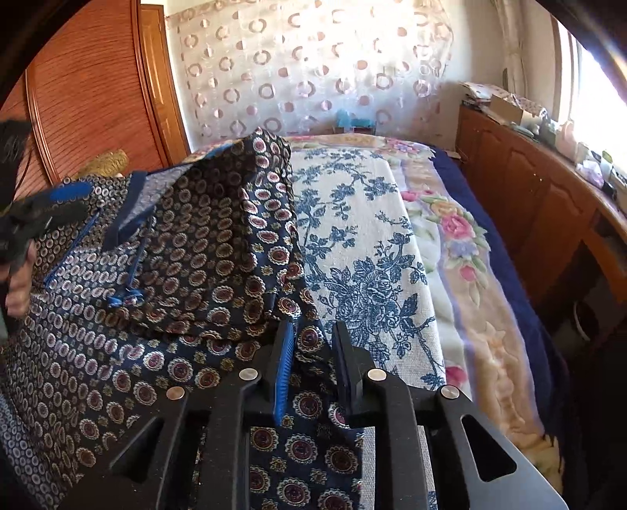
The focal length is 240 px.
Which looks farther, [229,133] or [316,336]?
[229,133]

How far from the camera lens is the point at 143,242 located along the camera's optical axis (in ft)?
0.752

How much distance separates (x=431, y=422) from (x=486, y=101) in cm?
195.6

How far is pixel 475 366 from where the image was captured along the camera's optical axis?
14.06 inches

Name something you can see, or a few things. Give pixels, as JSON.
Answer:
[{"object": "wooden wardrobe", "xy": [91, 87]}]

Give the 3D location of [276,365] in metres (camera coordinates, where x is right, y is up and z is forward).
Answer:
(-0.013, -0.035, 0.084)

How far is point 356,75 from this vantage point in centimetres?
143.3

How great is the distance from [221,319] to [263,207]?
10.9cm

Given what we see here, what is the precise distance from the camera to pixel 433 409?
0.064 m

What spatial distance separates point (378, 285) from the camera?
0.175m

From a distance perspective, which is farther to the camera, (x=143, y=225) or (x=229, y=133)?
(x=229, y=133)

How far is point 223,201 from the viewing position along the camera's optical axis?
0.241 m

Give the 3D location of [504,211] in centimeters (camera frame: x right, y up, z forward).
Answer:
(113.0, 34.0, 106.5)

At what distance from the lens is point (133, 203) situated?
31.6cm

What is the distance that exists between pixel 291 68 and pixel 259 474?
2161 mm

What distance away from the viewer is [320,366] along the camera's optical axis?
12.4cm

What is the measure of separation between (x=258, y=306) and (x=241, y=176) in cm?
15.2

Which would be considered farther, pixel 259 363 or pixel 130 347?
pixel 130 347
